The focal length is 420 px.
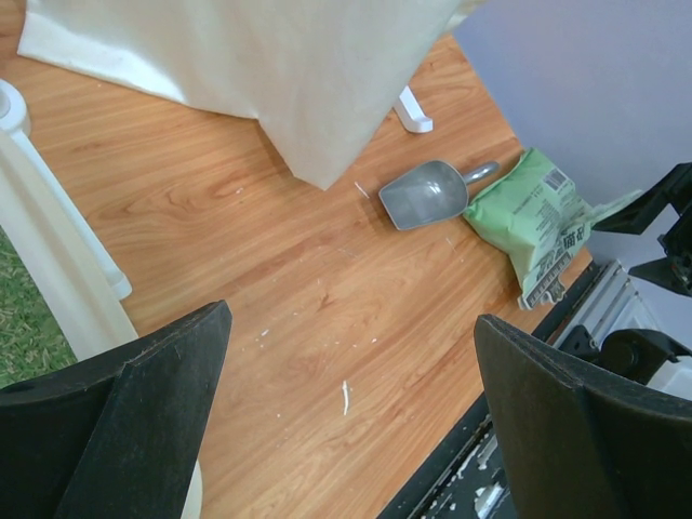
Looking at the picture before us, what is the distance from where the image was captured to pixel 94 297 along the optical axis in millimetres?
272

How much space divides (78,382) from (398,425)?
0.42 meters

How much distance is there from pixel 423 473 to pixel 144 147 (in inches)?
17.52

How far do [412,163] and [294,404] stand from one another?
36.2 centimetres

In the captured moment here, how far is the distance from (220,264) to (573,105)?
0.66 metres

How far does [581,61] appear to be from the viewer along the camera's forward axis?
68.8 cm

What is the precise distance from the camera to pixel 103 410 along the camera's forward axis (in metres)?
0.07

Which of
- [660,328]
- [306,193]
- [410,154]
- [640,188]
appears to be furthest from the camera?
[660,328]

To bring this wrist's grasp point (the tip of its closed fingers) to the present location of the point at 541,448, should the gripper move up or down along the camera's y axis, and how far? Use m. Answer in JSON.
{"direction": "down", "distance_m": 0.023}

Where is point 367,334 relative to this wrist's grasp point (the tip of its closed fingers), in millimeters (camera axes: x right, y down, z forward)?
(17, 61, 321)

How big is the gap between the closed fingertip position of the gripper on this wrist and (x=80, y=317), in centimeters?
16.8

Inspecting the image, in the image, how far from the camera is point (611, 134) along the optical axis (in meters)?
0.70

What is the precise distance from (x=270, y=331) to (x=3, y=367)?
20.6cm

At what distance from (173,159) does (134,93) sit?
0.259 ft

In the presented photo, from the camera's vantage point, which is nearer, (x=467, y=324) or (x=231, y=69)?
(x=231, y=69)

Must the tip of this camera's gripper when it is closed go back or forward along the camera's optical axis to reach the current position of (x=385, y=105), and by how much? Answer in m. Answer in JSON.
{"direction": "forward", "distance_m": 0.199}

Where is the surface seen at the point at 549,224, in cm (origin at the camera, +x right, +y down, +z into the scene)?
(27.9, -5.5, 59.6)

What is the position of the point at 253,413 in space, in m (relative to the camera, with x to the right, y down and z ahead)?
(-0.090, 0.137, 0.384)

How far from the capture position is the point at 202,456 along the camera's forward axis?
13.91 inches

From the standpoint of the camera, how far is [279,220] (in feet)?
1.51

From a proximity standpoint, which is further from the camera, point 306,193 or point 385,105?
point 306,193

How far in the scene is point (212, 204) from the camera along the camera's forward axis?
42.7 cm

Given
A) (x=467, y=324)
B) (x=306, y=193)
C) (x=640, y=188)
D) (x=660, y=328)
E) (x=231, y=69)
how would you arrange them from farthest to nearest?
(x=660, y=328)
(x=640, y=188)
(x=467, y=324)
(x=306, y=193)
(x=231, y=69)

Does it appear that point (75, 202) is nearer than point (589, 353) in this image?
Yes

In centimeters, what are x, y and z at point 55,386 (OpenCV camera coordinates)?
(-5.2, 2.2, 7.3)

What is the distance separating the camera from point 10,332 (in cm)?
30.1

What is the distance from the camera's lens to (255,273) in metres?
0.43
